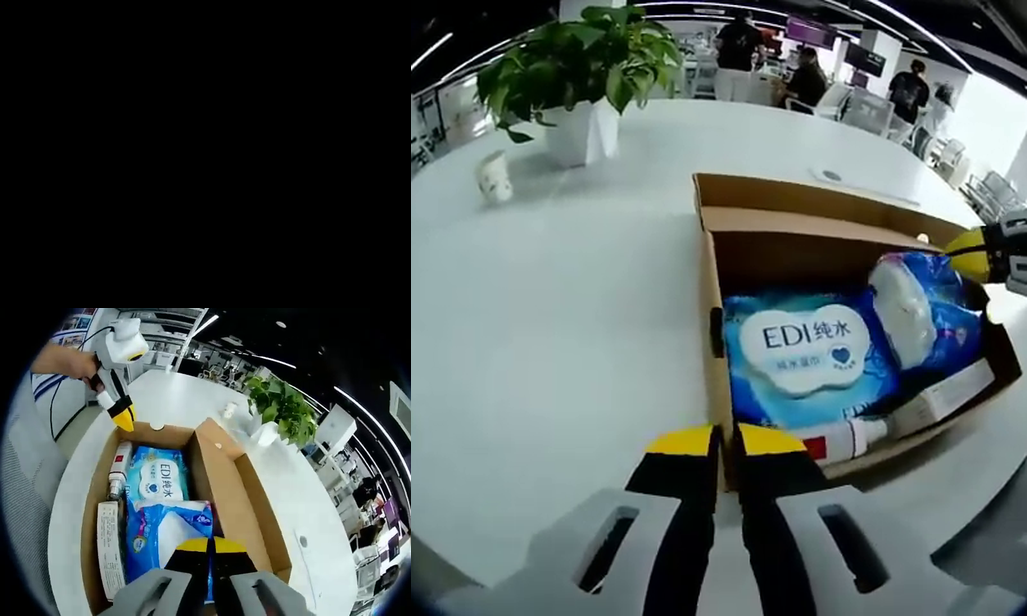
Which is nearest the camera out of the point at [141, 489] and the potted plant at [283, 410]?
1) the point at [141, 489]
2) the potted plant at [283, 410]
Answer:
1
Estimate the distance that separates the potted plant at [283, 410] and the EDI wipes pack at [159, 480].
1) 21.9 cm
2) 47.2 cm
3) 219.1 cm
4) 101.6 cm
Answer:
2
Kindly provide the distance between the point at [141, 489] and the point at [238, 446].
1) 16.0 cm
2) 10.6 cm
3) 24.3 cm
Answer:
3
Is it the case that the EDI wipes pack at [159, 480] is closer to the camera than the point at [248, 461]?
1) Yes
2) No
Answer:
1
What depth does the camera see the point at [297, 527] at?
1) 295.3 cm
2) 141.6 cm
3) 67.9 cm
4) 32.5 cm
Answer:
4
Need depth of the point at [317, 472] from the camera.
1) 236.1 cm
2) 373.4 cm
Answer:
1
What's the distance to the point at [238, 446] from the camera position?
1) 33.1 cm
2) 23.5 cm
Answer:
1
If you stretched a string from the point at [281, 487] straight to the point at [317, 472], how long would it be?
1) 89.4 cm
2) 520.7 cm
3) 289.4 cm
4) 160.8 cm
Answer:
3
